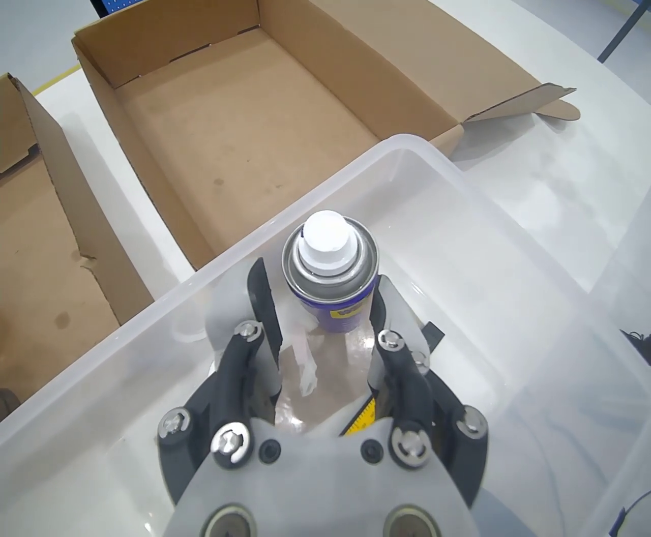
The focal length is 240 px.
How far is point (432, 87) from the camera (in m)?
0.189
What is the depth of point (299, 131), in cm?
25.1
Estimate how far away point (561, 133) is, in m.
0.271
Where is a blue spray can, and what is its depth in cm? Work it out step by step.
Pixel: (330, 284)
Edges: (300, 301), (371, 236)
Span in the image = sqrt((371 - 300)^2 + (301 - 236)^2) = 96 px
Real span ≈ 4.1 cm
Distance from the camera = focal length * real span / span in the image = 240 * 4.1 / 96 = 10.2 cm
